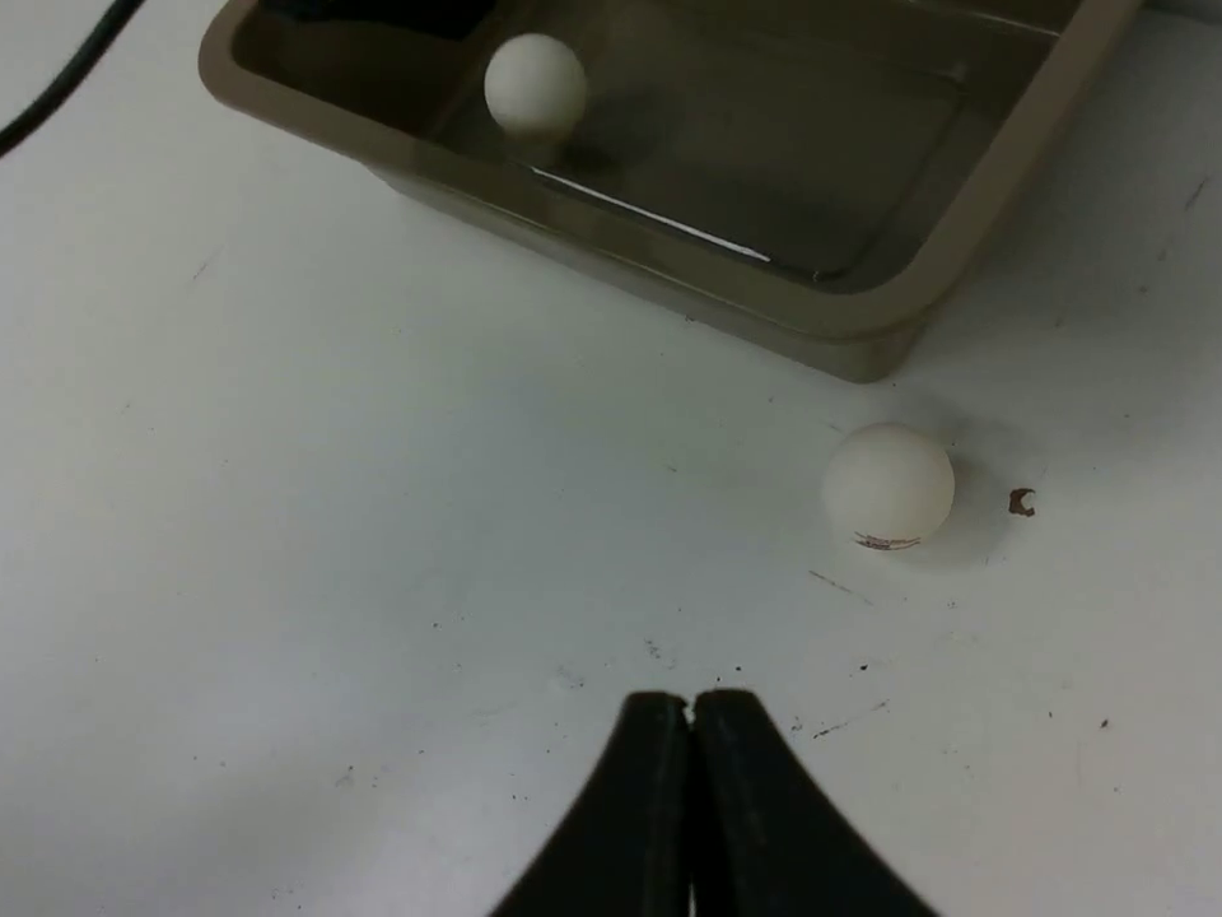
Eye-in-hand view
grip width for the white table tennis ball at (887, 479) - 3.9cm
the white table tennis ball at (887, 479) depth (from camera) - 34.6cm
